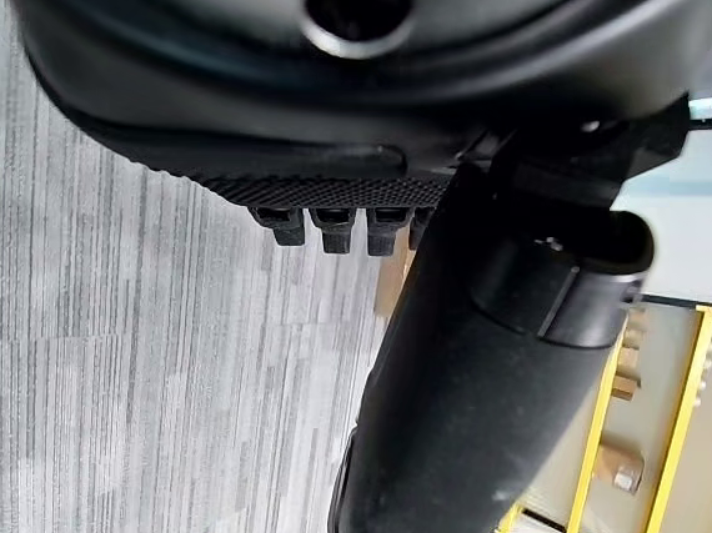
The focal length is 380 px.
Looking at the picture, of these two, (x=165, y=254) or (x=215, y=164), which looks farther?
(x=165, y=254)

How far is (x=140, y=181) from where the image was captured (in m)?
0.602

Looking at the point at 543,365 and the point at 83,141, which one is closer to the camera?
the point at 543,365

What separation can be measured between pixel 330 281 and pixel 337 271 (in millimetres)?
39

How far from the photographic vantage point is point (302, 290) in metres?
0.949

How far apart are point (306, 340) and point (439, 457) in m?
0.952

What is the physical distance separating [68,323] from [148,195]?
0.725 feet

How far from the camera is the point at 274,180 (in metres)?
0.083

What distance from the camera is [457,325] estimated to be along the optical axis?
0.059 m

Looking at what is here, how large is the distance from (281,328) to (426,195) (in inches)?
34.11

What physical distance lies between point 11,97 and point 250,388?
650 millimetres

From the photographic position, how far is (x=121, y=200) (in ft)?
1.923

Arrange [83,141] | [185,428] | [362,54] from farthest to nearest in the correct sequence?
[185,428] > [83,141] > [362,54]

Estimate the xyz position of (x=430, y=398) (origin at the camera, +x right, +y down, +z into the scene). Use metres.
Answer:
(0.013, 0.023, 0.063)

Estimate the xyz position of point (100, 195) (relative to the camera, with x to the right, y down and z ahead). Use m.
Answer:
(-0.366, -0.101, 0.563)

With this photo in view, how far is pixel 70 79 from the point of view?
0.166 feet

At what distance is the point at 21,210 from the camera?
1.632 feet

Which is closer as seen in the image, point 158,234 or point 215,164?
point 215,164

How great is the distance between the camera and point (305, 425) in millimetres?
1061

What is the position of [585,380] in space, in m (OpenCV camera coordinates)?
(0.038, 0.019, 0.060)

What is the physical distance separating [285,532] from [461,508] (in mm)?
1250

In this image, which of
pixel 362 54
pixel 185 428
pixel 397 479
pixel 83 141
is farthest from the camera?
pixel 185 428

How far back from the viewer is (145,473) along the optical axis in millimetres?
706
